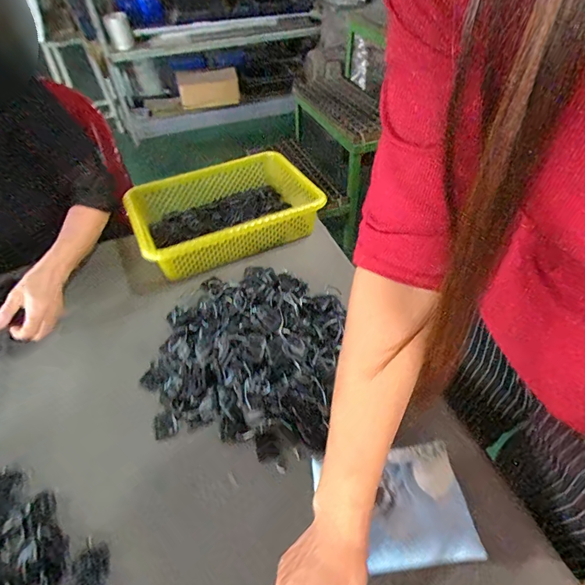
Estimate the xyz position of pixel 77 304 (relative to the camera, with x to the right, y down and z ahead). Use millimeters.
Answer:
(-381, 21, 676)

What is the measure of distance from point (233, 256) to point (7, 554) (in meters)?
0.509

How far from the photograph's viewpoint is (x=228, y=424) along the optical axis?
1.642 ft

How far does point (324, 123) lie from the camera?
194.0 cm

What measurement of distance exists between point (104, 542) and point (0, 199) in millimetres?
485

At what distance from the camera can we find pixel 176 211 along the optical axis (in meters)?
0.823

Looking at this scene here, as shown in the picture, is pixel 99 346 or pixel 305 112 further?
pixel 305 112

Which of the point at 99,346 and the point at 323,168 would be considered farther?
the point at 323,168

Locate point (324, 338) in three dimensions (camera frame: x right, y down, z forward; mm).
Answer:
(49, 70, 580)

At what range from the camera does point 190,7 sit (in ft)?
7.657

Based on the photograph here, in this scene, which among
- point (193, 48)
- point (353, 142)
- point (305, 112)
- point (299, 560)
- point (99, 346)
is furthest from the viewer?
point (193, 48)

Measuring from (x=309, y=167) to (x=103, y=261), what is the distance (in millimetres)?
1300

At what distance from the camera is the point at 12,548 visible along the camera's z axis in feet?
1.350

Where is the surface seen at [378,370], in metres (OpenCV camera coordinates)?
(0.068, 0.061, 0.302)

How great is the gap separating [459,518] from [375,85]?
7.120 ft

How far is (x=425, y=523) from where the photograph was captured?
0.394m

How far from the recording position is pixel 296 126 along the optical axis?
1.863 metres

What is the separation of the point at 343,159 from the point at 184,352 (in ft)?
5.305

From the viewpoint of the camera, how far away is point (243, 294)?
1.922 ft

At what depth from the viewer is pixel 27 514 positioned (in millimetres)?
434

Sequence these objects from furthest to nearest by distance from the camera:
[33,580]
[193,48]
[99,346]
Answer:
[193,48]
[99,346]
[33,580]

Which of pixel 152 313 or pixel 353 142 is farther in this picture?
pixel 353 142

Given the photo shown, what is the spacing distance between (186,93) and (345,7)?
1105mm
